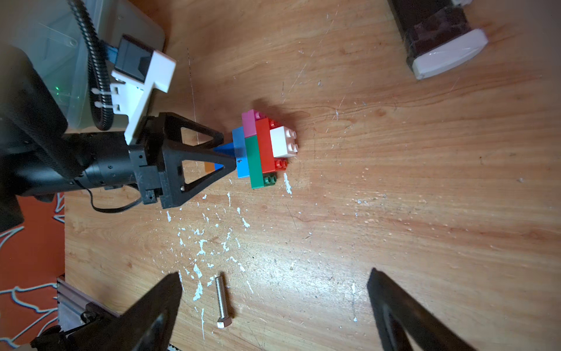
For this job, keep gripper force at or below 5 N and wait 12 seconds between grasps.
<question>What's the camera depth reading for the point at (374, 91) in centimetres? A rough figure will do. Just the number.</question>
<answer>22</answer>
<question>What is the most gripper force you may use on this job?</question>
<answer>I may use at most 5 N of gripper force.</answer>
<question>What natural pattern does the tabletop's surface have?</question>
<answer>Wood grain</answer>
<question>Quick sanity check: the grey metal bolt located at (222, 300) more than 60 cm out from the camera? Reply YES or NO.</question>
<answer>NO</answer>
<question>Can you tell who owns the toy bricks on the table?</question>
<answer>No, I can't tell who owns them from the photo.</answer>
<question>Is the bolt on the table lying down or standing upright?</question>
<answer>Lying</answer>
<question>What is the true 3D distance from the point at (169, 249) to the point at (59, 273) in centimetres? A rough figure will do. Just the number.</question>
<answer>54</answer>
